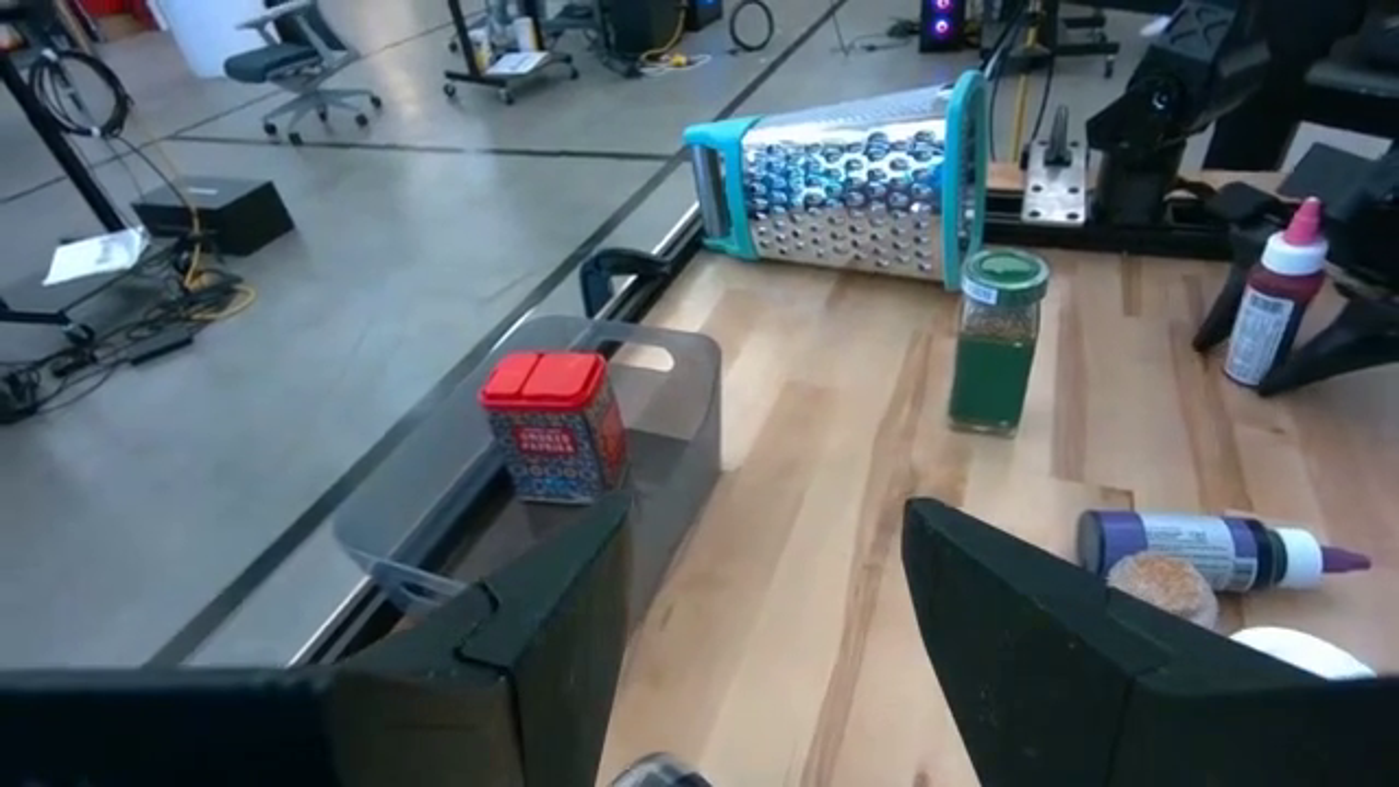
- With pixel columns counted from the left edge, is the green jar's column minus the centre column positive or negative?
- positive
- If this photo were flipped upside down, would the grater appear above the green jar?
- no
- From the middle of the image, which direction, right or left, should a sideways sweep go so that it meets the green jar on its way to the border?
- right
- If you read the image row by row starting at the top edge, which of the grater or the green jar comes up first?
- the grater
